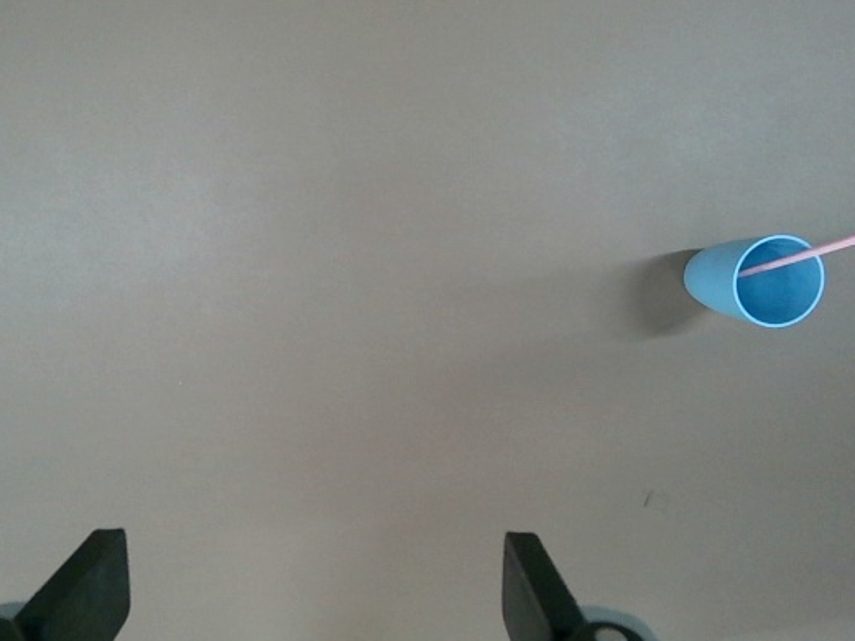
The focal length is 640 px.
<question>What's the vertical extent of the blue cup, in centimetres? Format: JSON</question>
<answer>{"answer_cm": 10.0}</answer>
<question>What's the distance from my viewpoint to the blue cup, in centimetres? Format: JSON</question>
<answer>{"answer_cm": 57.0}</answer>
